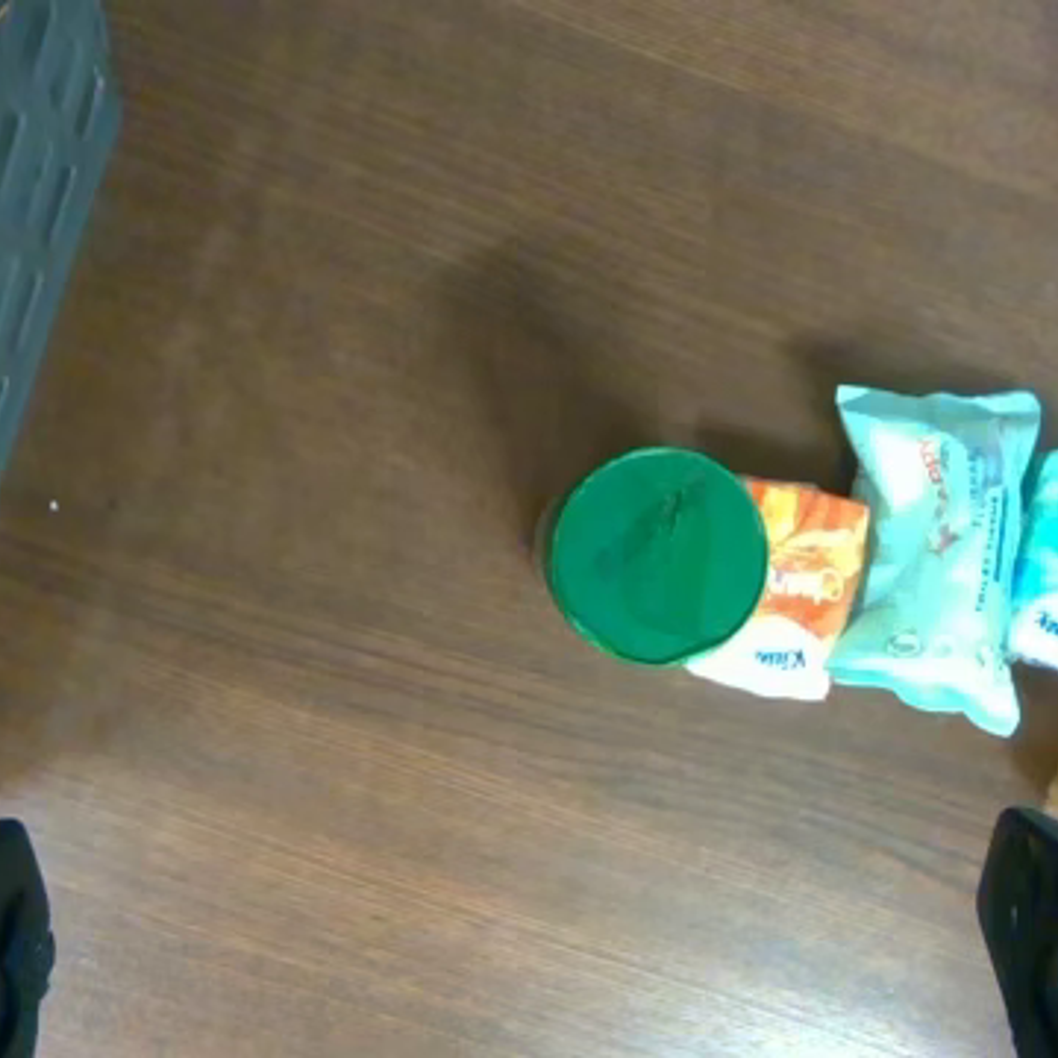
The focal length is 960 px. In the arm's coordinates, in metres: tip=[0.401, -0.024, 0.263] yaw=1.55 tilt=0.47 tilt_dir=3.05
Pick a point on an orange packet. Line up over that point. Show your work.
Orange packet: at (768, 662)
Where the gripper would land: (490, 627)
Error right in the image: about 0.099 m
Error up in the image: about -0.009 m
Image right, in the arm's axes = (cos(yaw), sin(yaw)) = (cos(1.55), sin(1.55)) = (0.021, 1.000)
Image up, in the arm's axes = (-sin(yaw), cos(yaw)) = (-1.000, 0.021)
Move = error right * image right + error up * image up = 0.099 * (0.021, 1.000) + (-0.009) * (-1.000, 0.021) = (0.011, 0.099) m
New position = tip + move = (0.401, -0.024) + (0.011, 0.099) = (0.412, 0.075) m
Length of the move = sqrt(0.011^2 + 0.099^2) = 0.100 m
Lined up to begin with (within 0.02 m)? 0.100 >= 0.02, so no
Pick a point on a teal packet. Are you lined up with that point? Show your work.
Teal packet: at (944, 445)
Where the gripper would land: (490, 627)
Error right in the image: about 0.160 m
Error up in the image: about 0.069 m
Image right, in the arm's axes = (cos(yaw), sin(yaw)) = (cos(1.55), sin(1.55)) = (0.021, 1.000)
Image up, in the arm's axes = (-sin(yaw), cos(yaw)) = (-1.000, 0.021)
Move = error right * image right + error up * image up = 0.160 * (0.021, 1.000) + 0.069 * (-1.000, 0.021) = (-0.066, 0.161) m
New position = tip + move = (0.401, -0.024) + (-0.066, 0.161) = (0.335, 0.137) m
Length of the move = sqrt((-0.066)^2 + 0.161^2) = 0.174 m
Lined up (within 0.02 m)? 0.174 >= 0.02, so no
